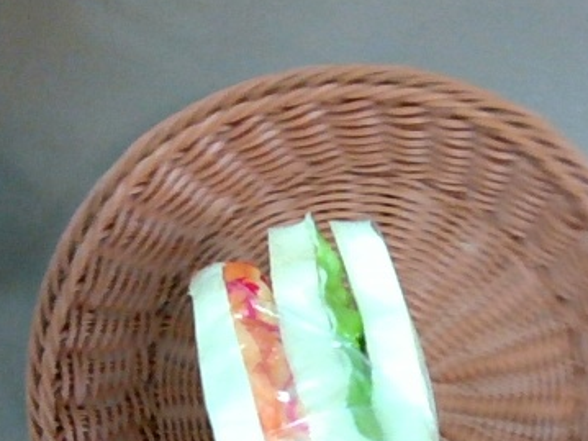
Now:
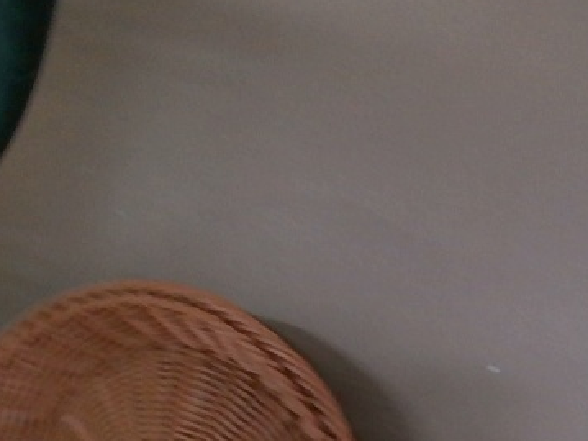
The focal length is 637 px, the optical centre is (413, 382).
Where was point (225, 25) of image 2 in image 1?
out of view
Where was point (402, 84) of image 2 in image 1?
out of view
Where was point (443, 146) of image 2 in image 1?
out of view
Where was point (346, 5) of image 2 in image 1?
out of view
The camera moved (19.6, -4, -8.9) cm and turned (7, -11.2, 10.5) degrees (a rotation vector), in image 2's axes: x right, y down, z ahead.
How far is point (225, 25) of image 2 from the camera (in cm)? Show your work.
Match in image 1: out of view, so can't triangulate
Depth by eye ≈ 39.9 cm
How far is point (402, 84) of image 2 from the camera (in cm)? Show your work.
Match in image 1: out of view, so can't triangulate
Depth by eye ≈ 37.4 cm
